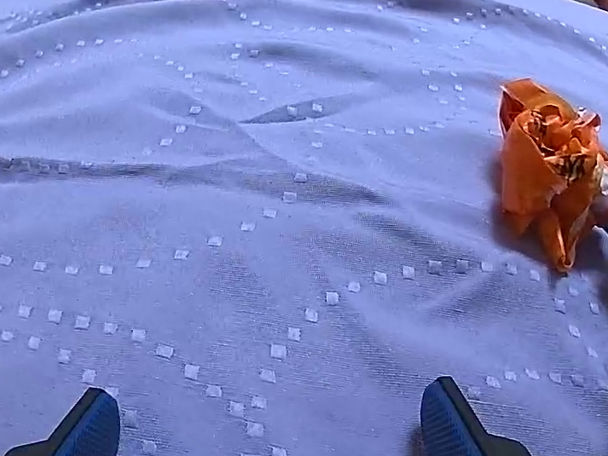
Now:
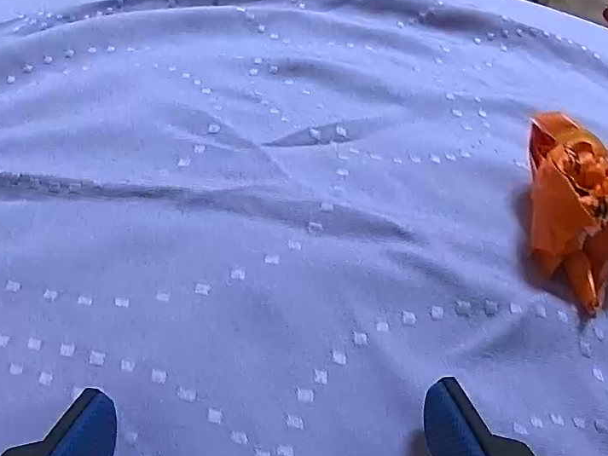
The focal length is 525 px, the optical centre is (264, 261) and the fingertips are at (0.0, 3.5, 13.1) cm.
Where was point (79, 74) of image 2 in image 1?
[68, 66]
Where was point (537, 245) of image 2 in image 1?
[507, 206]
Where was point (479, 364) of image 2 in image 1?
[451, 320]
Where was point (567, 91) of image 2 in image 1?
[544, 65]
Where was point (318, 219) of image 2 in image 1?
[292, 188]
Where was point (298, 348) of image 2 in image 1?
[271, 307]
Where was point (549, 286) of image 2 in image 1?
[520, 245]
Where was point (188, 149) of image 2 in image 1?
[169, 130]
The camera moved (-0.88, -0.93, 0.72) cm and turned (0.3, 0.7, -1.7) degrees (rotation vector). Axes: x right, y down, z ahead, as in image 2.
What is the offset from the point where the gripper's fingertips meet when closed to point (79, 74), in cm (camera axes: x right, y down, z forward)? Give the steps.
In image 1: (68, 66)
Lens distortion: too large to triangulate
Depth ≈ 20.6 cm
Right of the camera ≈ -7.9 cm
Down from the camera ≈ -8.0 cm
From the fingertips = (right, down, depth) - fingertips = (-7.9, -8.0, 20.6) - (0.0, 3.5, 13.1) = (-7.9, -11.5, 7.5) cm
Would closing now pinch that exact spot? no
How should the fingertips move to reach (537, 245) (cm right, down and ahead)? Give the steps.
In image 1: (507, 206)
Lens distortion: too large to triangulate
Depth ≈ 14.8 cm
Right of the camera ≈ 8.5 cm
Down from the camera ≈ -0.5 cm
From the fingertips = (right, down, depth) - fingertips = (8.5, -0.5, 14.8) - (0.0, 3.5, 13.1) = (8.5, -4.0, 1.7) cm
Would closing now pinch that exact spot? no
